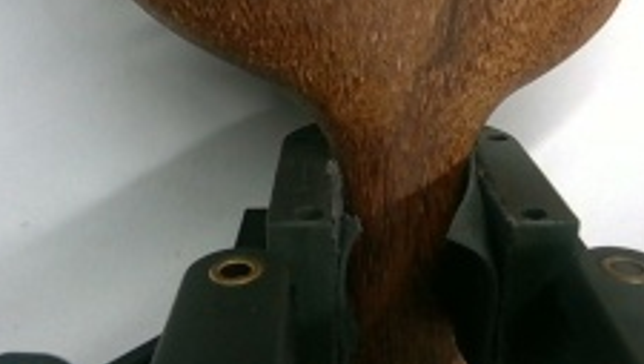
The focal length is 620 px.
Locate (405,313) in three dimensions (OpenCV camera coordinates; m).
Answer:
(0.012, 0.019, 0.090)

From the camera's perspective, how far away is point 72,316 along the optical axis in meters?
0.101

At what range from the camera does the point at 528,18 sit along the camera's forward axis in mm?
89

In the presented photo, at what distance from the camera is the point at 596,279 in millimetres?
71

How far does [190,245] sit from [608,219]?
0.276ft

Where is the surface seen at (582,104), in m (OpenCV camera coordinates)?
(0.054, -0.016, 0.126)

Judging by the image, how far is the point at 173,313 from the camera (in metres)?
0.068

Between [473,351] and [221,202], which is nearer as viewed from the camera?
[473,351]

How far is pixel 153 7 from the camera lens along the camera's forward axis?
0.086 metres

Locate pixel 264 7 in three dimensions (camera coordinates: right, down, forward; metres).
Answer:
(-0.008, -0.024, 0.086)

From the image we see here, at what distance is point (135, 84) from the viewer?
0.348ft

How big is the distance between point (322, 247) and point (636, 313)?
0.119 feet

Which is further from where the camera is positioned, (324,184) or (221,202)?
(221,202)

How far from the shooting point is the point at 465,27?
0.088 meters

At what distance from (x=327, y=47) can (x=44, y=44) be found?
1.92 inches

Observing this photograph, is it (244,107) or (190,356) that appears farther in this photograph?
(244,107)

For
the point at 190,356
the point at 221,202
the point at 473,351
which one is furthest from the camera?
the point at 221,202

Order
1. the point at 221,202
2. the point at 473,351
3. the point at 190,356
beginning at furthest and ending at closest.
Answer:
the point at 221,202 → the point at 473,351 → the point at 190,356

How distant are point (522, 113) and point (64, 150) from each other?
0.085 meters

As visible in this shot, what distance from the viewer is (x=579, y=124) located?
126 mm

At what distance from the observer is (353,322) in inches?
3.42

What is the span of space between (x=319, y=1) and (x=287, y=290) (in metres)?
0.040
